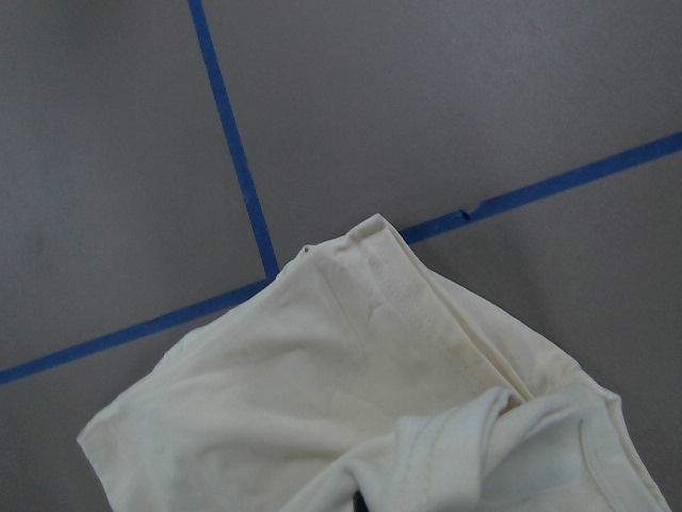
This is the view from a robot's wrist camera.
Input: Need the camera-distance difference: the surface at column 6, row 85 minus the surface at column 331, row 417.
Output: 111 mm
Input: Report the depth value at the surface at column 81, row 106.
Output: 378 mm
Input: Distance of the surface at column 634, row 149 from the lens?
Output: 272 mm
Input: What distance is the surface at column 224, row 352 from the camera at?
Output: 300 mm
